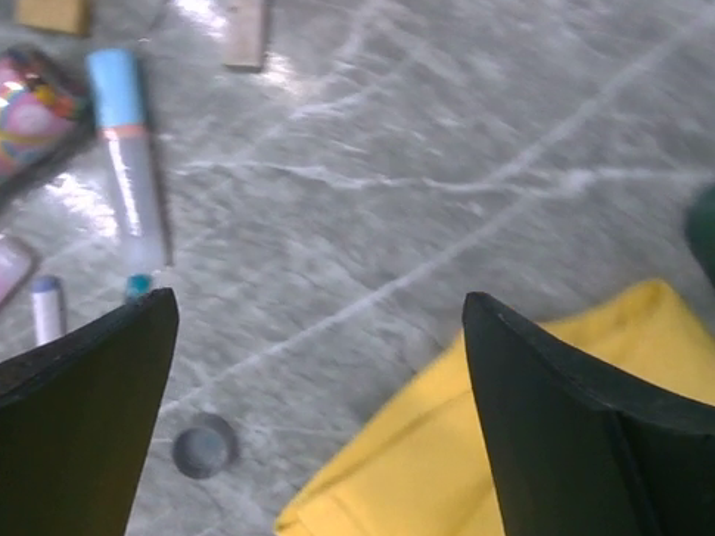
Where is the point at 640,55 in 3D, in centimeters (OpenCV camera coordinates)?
(15.0, -11.3, 30.4)

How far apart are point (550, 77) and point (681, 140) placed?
0.259 feet

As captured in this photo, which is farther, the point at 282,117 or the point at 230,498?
the point at 230,498

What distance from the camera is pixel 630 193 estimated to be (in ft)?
1.036

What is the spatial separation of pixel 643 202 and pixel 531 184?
0.062 metres

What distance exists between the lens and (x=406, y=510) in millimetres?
319

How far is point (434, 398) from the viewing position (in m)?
0.313

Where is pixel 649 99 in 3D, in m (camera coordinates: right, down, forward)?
(0.156, -0.090, 0.308)

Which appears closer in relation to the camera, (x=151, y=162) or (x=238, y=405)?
(x=151, y=162)

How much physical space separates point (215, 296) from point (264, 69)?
0.127m

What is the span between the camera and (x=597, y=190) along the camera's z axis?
1.034ft

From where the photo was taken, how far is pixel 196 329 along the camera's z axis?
12.81 inches

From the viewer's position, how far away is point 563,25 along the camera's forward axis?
0.988 ft

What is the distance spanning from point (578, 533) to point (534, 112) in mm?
265

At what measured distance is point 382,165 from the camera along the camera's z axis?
0.312m

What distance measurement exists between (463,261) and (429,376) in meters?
0.065

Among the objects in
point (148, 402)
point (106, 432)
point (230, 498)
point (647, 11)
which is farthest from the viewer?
point (230, 498)

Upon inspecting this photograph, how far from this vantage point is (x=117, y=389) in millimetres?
110

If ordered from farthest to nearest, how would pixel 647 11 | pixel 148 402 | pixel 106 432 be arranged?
pixel 647 11
pixel 148 402
pixel 106 432

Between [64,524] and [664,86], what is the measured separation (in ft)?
1.084

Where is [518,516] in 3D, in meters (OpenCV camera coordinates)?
(0.029, 0.044, 0.107)

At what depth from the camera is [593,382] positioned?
0.290 ft
